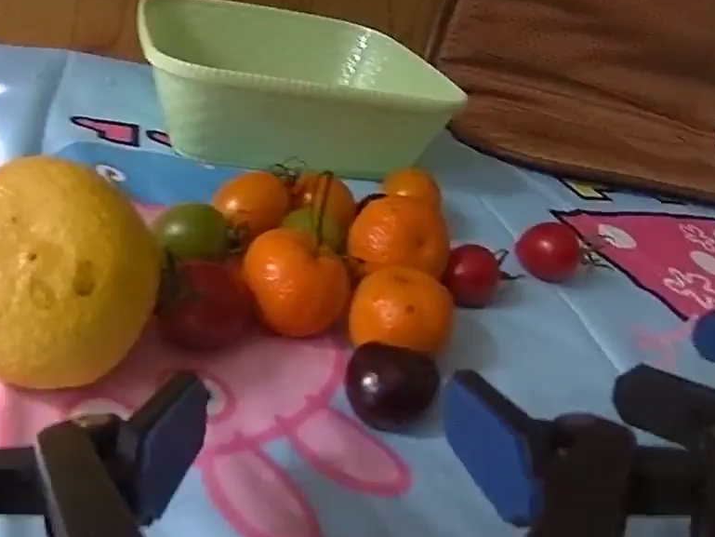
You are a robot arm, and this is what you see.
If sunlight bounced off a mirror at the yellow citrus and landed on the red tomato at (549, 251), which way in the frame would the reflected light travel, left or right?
Right.
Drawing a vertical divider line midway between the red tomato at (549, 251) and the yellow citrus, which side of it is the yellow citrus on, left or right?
Left.
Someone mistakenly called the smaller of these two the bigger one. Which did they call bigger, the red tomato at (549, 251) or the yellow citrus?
The red tomato.
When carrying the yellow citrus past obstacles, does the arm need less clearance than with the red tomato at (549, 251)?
No.
